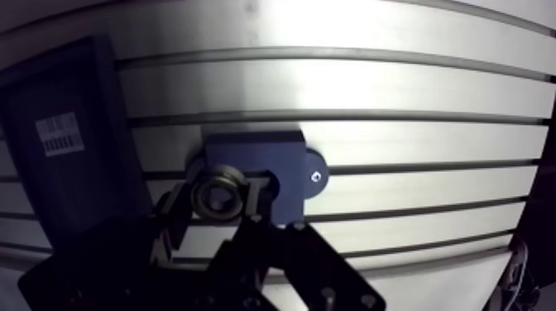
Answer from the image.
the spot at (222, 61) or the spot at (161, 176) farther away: the spot at (161, 176)
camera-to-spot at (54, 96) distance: 9 inches
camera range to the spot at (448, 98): 10 inches
